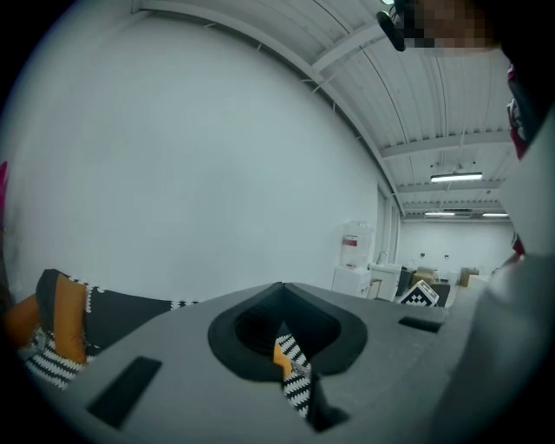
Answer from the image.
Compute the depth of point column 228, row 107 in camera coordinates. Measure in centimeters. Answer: I'd say 61.9 cm.
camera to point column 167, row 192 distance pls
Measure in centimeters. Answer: It's 48.0 cm away.
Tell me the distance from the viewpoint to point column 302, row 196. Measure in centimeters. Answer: Its depth is about 94.1 cm.
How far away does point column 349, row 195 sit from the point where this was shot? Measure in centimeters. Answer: Roughly 138.8 cm from the viewpoint.
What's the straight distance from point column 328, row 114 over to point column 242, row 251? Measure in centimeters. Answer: Best guess: 169.1 cm.
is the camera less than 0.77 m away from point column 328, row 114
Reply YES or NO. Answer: NO
